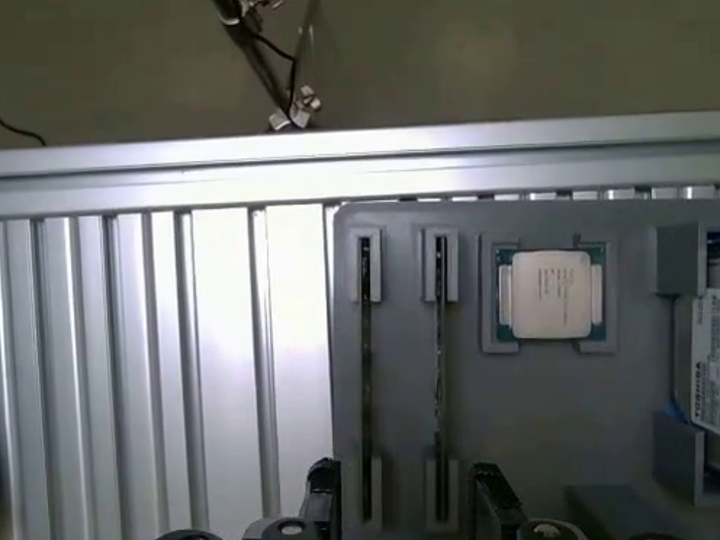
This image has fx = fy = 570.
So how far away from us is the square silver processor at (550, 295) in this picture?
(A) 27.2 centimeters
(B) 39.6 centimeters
(A)
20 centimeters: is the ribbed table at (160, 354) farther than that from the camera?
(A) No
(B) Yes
(B)
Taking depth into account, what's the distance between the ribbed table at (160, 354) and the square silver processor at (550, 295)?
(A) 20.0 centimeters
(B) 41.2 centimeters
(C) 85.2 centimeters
(A)
